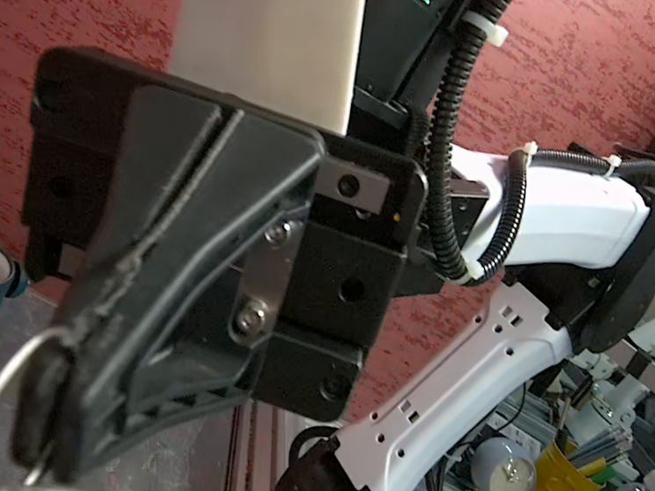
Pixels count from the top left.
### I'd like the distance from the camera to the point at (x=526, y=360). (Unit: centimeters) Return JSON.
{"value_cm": 45.1}

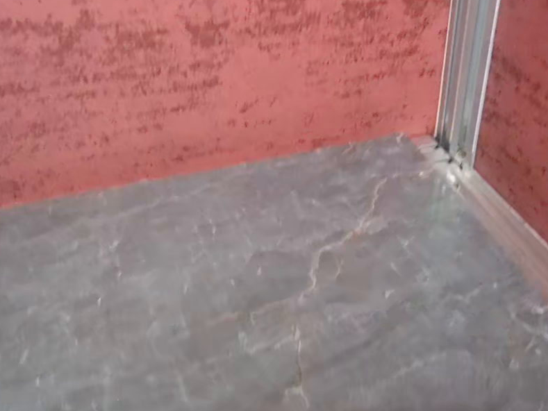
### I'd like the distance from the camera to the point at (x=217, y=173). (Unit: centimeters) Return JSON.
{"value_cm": 45.5}

